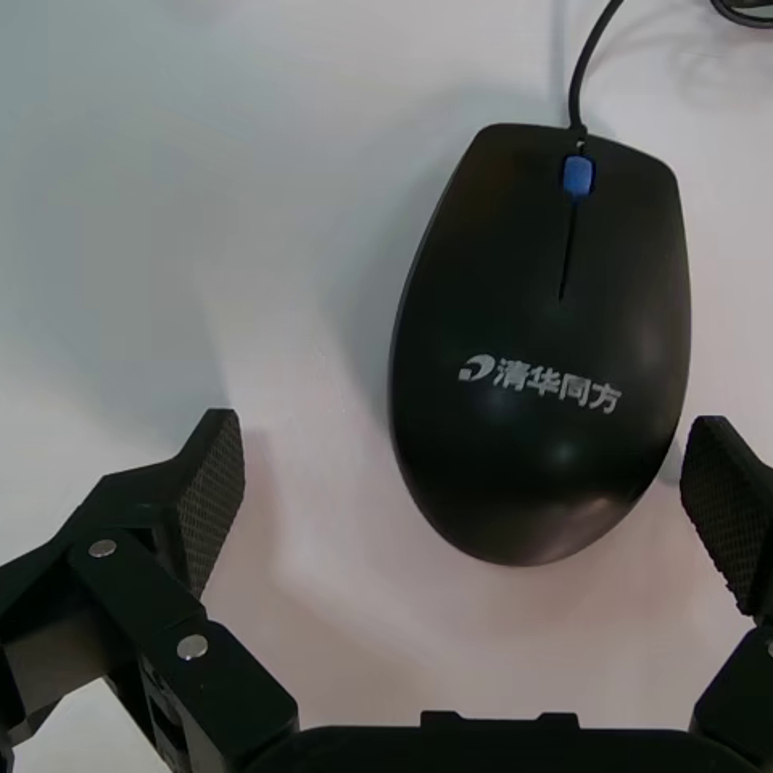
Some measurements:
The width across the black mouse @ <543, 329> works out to 6.1 centimetres.
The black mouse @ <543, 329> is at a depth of 13.8 centimetres.
